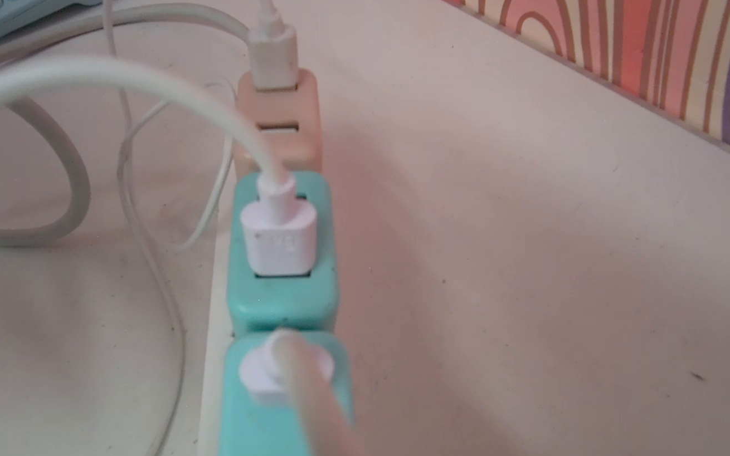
Point (666, 349) is less than 16 inches from camera, true? Write 1 for yes and 0 for no. 1
If you stretched a string from point (296, 256) straight to point (442, 138), how long would it be, in inches? Digits only. 6.3
Could you check which is nearer to the camera, point (642, 305) or point (442, 138)? point (642, 305)
